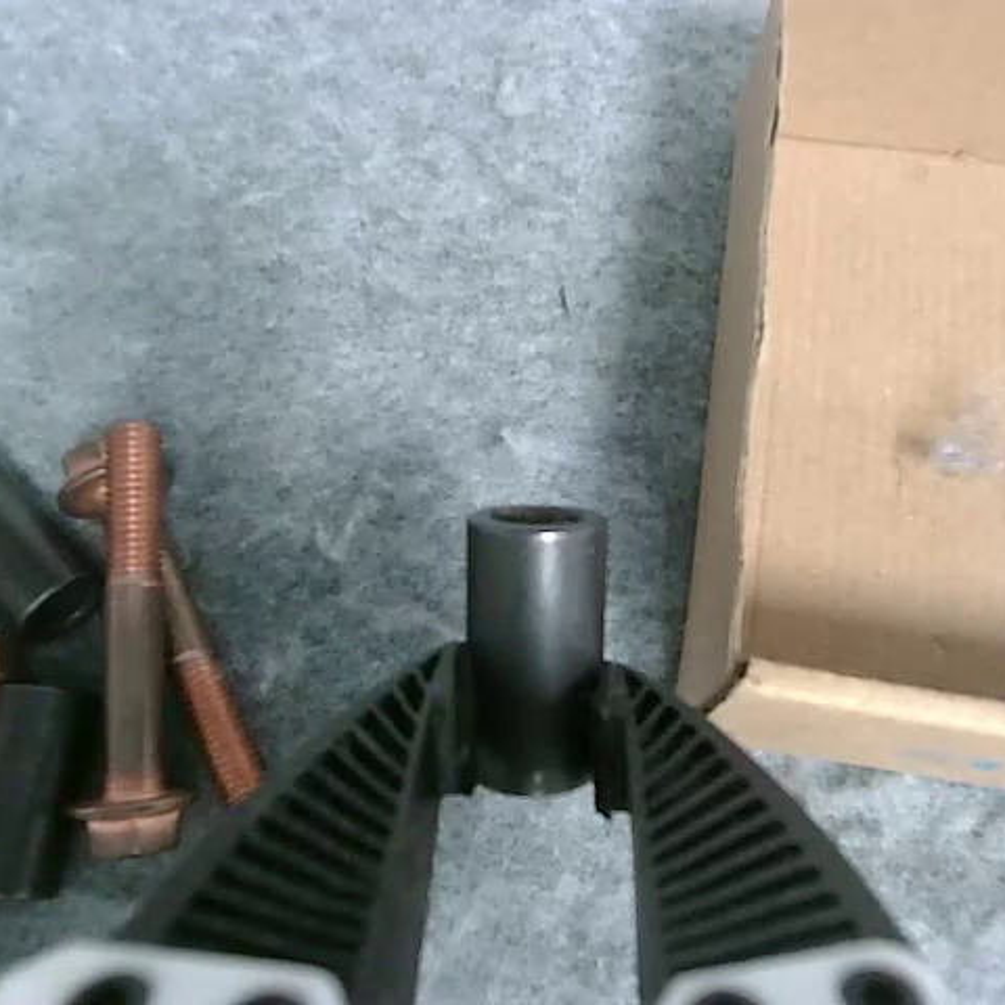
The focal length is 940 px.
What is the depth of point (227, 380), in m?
0.196
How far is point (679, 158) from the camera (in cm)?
22.4
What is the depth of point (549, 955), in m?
0.160
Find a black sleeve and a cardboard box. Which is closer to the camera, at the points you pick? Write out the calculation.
Black sleeve: at (534, 641), depth ≈ 12.2 cm
Cardboard box: at (983, 419), depth ≈ 20.1 cm
Comparison: 12.2 < 20.1
Closer: black sleeve
